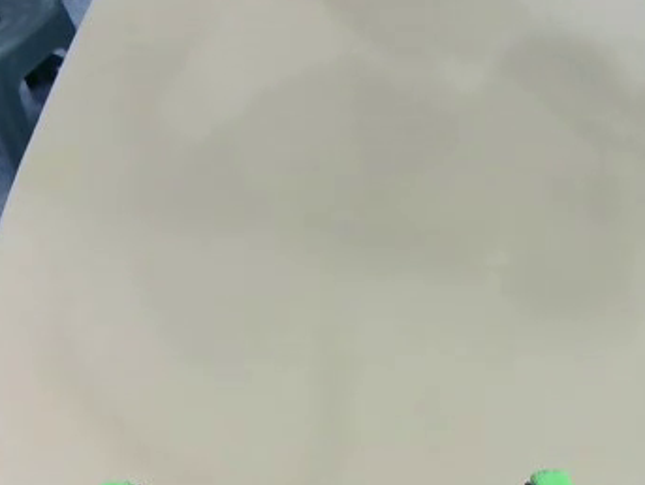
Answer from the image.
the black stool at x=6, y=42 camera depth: 1285 mm
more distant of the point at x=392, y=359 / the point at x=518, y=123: The point at x=518, y=123
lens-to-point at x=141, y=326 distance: 459 mm
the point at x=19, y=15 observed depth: 1334 mm
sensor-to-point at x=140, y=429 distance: 421 mm
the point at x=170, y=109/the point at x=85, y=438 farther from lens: The point at x=170, y=109
